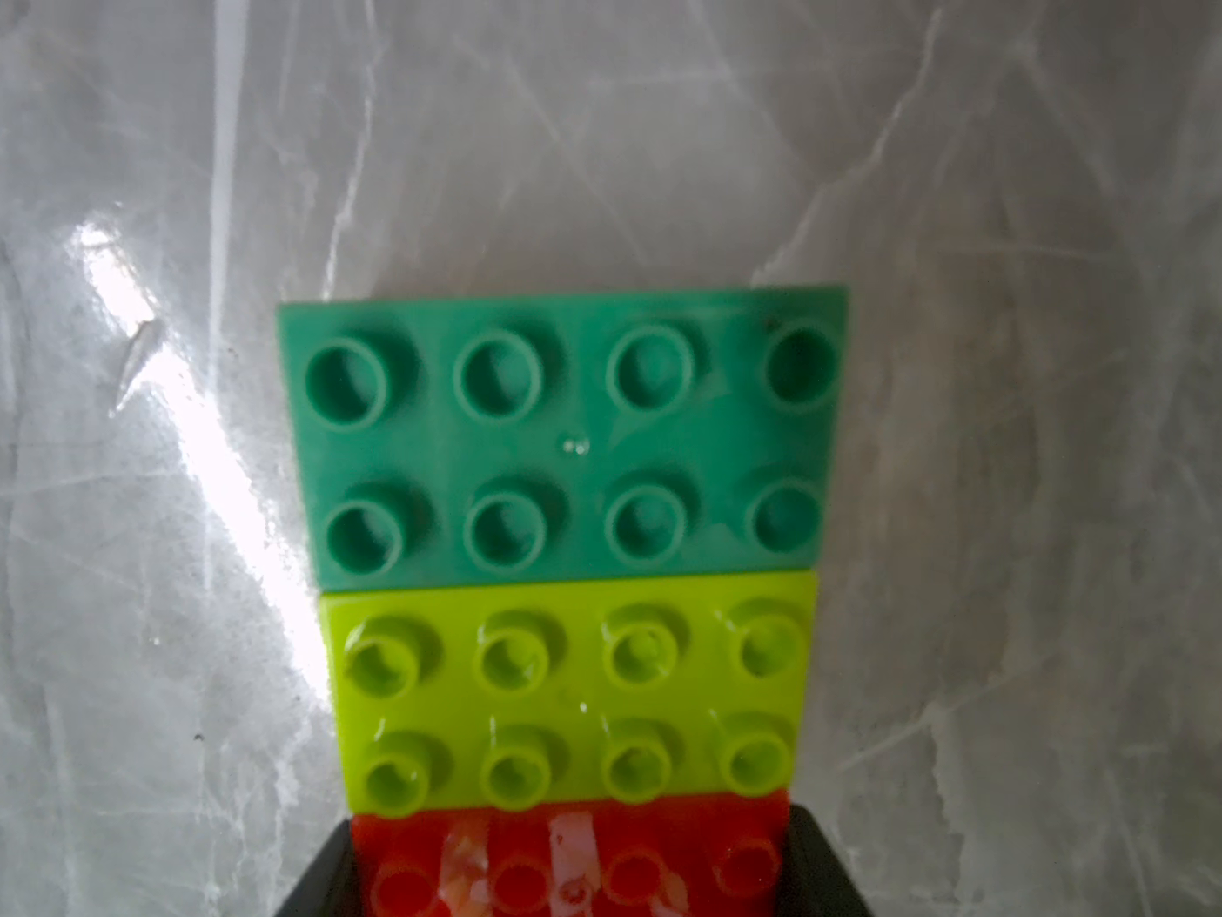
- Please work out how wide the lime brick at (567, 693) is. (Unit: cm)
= 2.9
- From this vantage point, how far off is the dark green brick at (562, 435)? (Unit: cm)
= 6.4
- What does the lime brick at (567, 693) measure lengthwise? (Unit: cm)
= 5.9
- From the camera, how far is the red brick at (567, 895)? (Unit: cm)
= 8.2
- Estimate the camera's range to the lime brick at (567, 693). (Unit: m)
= 0.073
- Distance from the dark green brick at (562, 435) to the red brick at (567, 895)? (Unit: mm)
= 60
